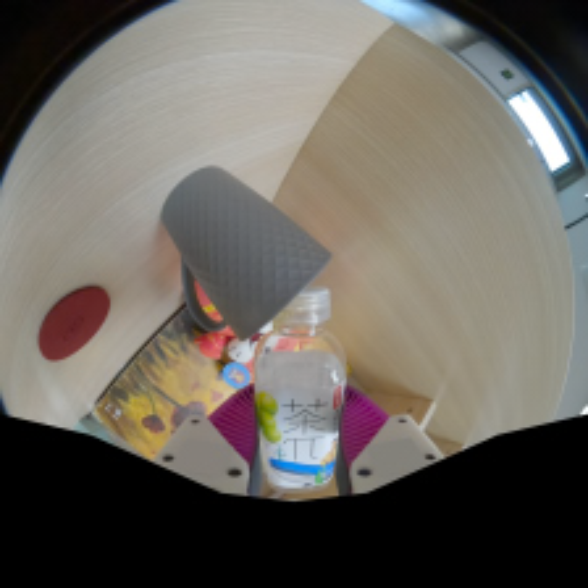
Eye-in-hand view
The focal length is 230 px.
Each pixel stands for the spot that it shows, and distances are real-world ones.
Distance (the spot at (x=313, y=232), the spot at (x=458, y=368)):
310 millimetres.
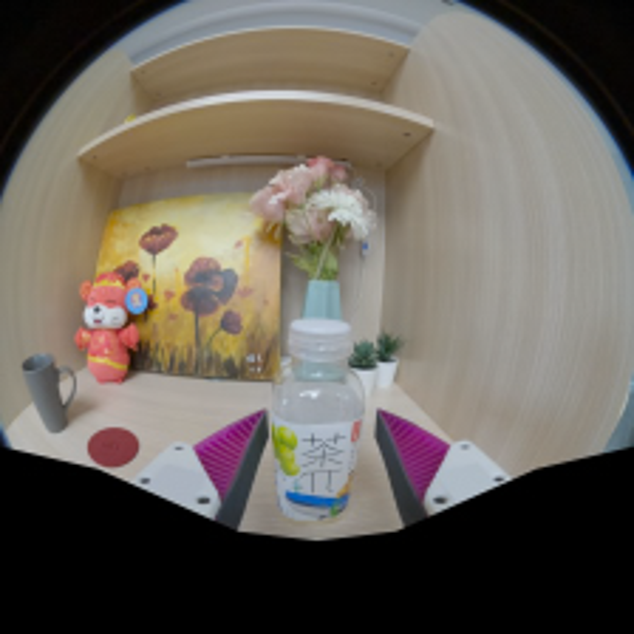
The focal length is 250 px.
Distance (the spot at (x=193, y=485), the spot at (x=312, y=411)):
83 millimetres.
